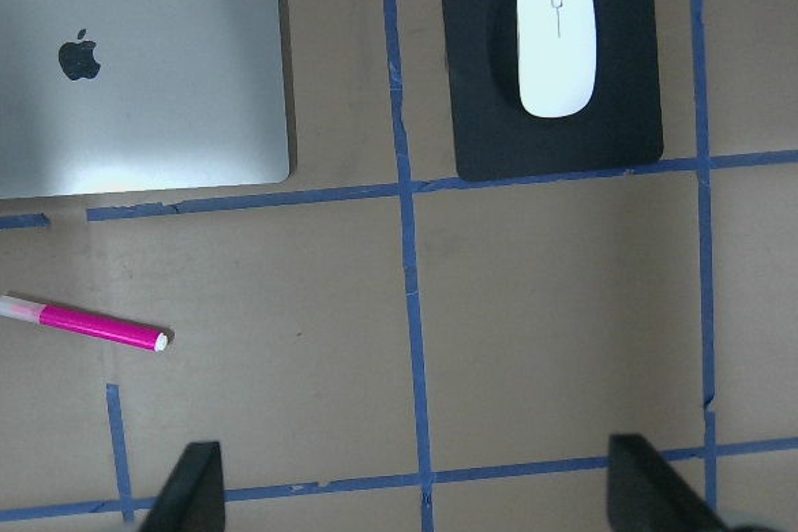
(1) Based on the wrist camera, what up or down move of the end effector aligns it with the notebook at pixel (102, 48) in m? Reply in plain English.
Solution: Relative to where the jaws point in the wrist view, the notebook at pixel (102, 48) is 0.154 metres up.
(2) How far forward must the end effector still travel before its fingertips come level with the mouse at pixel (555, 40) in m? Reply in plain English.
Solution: Along the tool axis, the mouse at pixel (555, 40) sits beyond the tool tip by 0.328 metres.
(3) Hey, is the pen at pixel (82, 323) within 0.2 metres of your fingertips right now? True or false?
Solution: false
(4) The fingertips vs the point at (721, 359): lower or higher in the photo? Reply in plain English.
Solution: The fingertips are lower in the photo.
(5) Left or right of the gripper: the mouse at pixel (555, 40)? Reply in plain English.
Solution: With the gripper as reference, the mouse at pixel (555, 40) sits to the right.
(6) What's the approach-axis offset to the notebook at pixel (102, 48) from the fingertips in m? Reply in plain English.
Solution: In the pointing direction, the distance still to close between the jaws and the notebook at pixel (102, 48) is 0.337 metres.
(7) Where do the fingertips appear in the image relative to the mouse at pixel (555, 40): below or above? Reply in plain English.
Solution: In the image, the fingertips are below the mouse at pixel (555, 40).
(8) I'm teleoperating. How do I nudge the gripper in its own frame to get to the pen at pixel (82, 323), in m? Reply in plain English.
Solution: The hand-frame displacement from the fingertips to the pen at pixel (82, 323) is 0.232 metres left, 0.057 metres down and 0.329 metres forward.
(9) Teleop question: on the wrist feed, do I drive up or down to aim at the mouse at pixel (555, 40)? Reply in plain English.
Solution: Pointing the TCP at the mouse at pixel (555, 40) means moving it in the image up.
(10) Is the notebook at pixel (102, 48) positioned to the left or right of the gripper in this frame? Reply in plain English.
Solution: With respect to the fingers, the notebook at pixel (102, 48) is located on the left.
